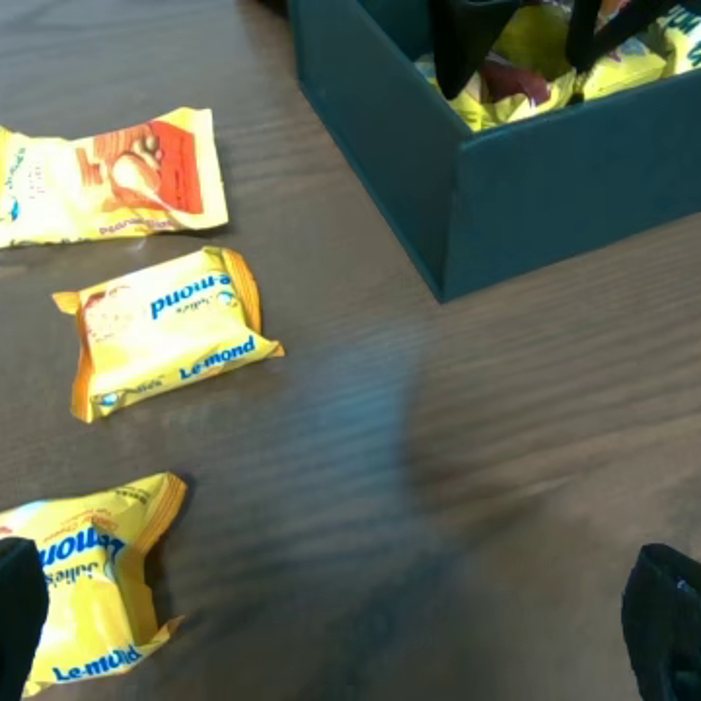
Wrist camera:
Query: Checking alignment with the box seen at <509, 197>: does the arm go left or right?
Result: The box seen at <509, 197>? right.
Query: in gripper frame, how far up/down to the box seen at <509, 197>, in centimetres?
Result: The up/down move of the end effector in its own frame that lines it up with the box seen at <509, 197> is 2.3 cm up.
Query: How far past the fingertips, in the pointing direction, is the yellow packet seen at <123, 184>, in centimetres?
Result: Approx. 21.4 cm.
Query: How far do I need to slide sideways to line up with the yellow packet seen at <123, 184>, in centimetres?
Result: Roughly 9.1 cm left for the yellow packet seen at <123, 184>.
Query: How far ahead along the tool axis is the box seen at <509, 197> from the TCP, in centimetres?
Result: Roughly 15.5 cm.
